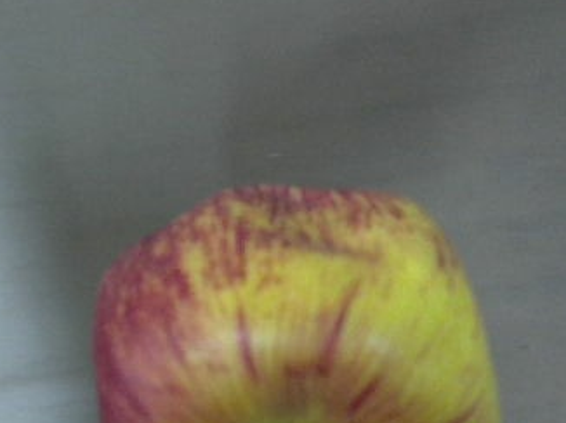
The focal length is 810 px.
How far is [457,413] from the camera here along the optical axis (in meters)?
0.117

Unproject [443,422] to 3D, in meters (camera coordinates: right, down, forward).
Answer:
(0.022, 0.029, 0.116)

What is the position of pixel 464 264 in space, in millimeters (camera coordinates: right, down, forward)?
(55, 16, 257)

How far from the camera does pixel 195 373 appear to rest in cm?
11.1

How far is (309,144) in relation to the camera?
0.801ft

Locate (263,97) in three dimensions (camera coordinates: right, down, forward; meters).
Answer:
(-0.006, -0.034, 0.240)

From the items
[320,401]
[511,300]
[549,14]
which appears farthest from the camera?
[511,300]

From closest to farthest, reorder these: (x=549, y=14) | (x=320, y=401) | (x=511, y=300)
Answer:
(x=320, y=401) < (x=549, y=14) < (x=511, y=300)

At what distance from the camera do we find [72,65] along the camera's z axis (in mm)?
235

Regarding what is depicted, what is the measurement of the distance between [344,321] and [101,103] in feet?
0.487

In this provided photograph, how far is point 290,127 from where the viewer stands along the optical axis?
24.2 centimetres

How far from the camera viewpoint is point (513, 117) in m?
0.244

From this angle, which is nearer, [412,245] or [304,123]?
[412,245]

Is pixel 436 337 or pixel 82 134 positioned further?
pixel 82 134

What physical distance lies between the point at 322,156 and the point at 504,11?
66 millimetres

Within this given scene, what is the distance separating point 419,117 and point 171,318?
14.7 cm

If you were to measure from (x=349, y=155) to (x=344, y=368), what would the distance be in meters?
0.140

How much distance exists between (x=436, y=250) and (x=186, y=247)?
0.038 meters

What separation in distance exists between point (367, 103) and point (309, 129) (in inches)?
0.72

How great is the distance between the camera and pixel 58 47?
0.233 m

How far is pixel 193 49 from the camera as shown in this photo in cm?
23.5

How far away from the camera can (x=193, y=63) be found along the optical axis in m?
0.236

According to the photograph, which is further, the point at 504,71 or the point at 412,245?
the point at 504,71
